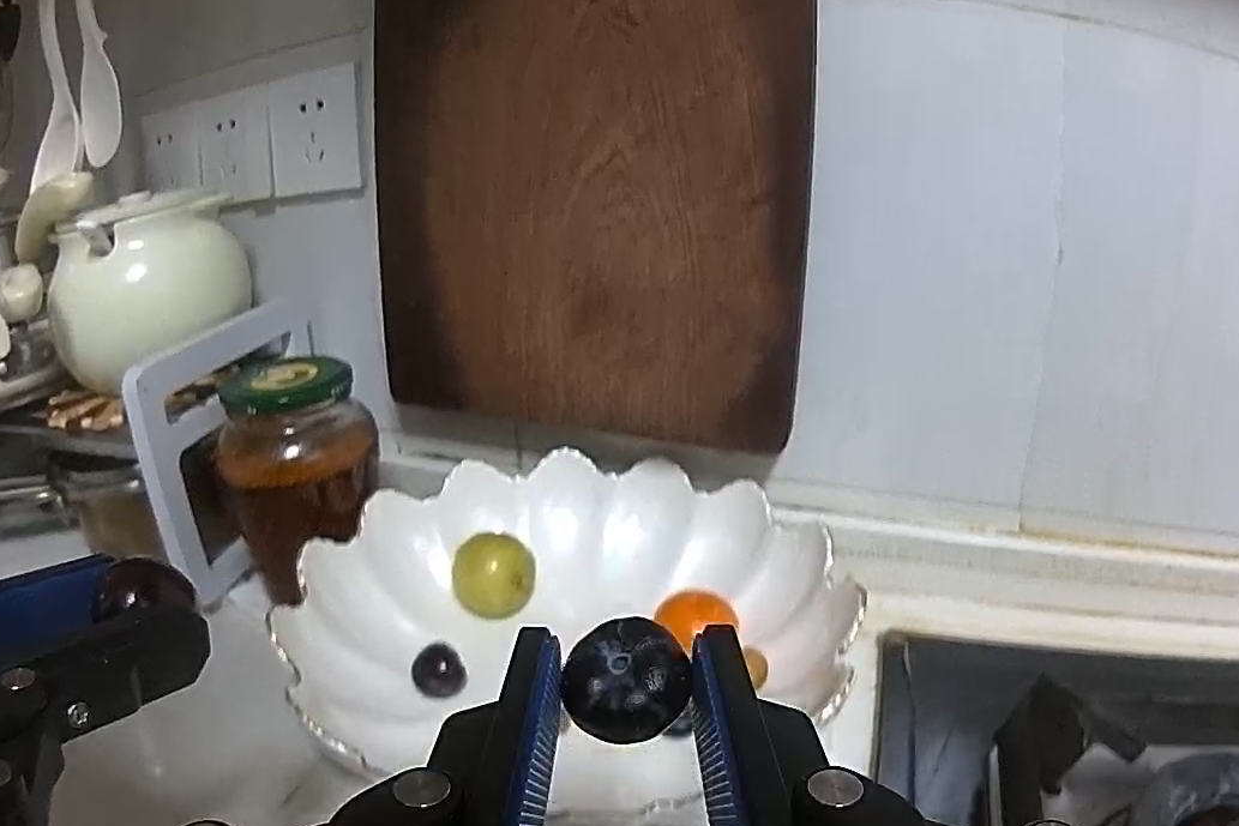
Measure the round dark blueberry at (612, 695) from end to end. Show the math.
Physical size ≈ 2.1 cm
Edge pixels: (581, 727), (672, 636)
Size in pixels = √((672 - 581)² + (727 - 636)²) = 129 px
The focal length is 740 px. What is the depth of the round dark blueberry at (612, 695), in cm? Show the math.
Distance = focal length × physical size / size in pixels = 740 × 2.1 / 129 = 12.0 cm
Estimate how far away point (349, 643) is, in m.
0.36
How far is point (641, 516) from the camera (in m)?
0.46
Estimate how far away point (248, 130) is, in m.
0.47
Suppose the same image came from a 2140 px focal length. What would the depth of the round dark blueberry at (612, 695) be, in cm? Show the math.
Distance = focal length × physical size / size in pixels = 2140 × 2.1 / 129 = 34.8 cm
